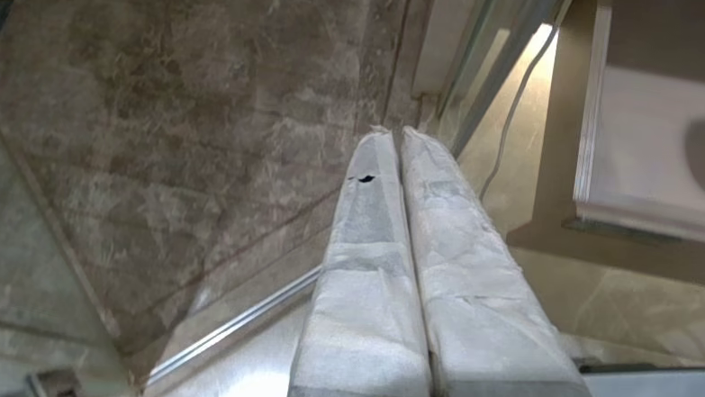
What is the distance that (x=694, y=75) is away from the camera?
73.5cm

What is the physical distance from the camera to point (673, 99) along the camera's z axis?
727 mm

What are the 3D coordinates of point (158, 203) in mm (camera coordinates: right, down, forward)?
(-300, 6, 897)

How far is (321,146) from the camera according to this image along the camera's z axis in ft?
3.051

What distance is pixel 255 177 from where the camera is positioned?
35.98 inches

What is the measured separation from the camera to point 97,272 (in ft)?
2.842

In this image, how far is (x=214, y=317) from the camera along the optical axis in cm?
85.6

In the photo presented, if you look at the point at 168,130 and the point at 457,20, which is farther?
the point at 168,130

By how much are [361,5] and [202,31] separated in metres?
0.274

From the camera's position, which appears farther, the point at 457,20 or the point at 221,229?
the point at 221,229

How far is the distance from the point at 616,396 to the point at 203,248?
0.585 meters

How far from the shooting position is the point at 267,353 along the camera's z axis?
871 millimetres

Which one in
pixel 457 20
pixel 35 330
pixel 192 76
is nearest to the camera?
pixel 457 20

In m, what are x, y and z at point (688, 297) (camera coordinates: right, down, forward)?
(0.522, 0.154, 0.917)

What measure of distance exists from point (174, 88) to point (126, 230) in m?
0.240

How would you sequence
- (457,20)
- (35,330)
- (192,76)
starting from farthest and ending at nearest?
1. (192,76)
2. (35,330)
3. (457,20)

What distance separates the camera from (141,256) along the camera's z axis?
876 millimetres

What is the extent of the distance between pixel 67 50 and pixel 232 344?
21.82 inches

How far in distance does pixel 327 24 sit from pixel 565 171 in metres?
0.534

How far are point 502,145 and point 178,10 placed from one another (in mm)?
590

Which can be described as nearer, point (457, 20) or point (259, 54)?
point (457, 20)

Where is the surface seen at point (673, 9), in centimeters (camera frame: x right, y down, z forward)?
(41.9, -24.7, 75.4)

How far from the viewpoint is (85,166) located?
903mm
